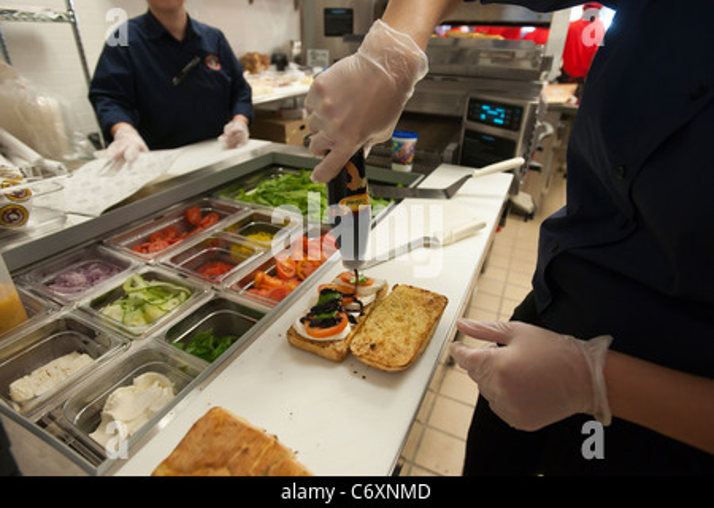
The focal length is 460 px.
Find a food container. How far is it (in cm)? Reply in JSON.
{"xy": [105, 384], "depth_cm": 48.2}
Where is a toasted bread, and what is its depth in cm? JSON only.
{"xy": [229, 451], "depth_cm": 36.2}
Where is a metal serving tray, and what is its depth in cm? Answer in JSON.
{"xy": [170, 221], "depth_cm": 74.6}
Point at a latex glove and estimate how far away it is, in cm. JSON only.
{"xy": [362, 97], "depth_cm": 46.1}
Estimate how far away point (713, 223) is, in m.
0.325
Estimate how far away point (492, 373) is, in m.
0.415
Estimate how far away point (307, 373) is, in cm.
44.5
